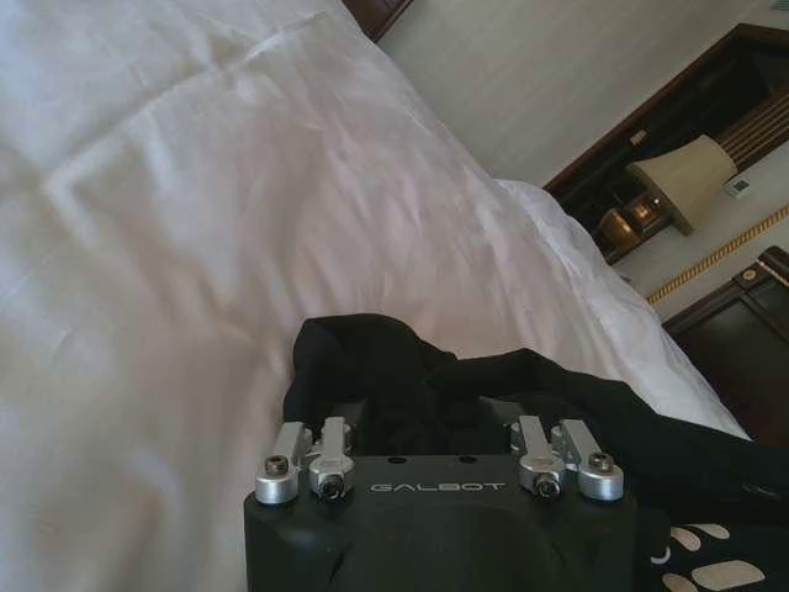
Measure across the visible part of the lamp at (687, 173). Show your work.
True size ≈ 34.3 cm
Edges: (658, 200), (720, 145)
Size in pixels = √((720 − 658)² + (200 − 145)²) = 83 px
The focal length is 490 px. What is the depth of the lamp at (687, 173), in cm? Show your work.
Distance from the camera = focal length × true size ÷ size in pixels = 490 × 34.3 ÷ 83 = 202.5 cm
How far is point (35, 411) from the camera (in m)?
0.12
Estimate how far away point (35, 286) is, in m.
0.14
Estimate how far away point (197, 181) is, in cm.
23.7
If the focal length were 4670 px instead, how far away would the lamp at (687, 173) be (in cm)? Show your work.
Distance from the camera = focal length × true size ÷ size in pixels = 4670 × 34.3 ÷ 83 = 1929.9 cm
